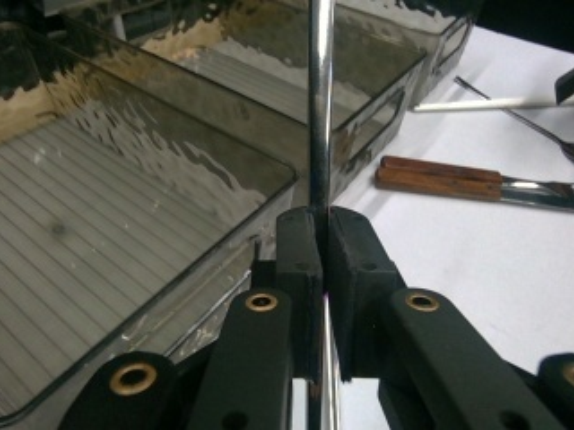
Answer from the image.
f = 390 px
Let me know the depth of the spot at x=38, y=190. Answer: 27.3cm
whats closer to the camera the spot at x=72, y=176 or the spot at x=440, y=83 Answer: the spot at x=72, y=176
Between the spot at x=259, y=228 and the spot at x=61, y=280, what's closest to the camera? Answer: the spot at x=259, y=228
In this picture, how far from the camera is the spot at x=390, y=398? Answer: 7.2cm
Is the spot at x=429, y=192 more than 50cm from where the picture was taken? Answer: no
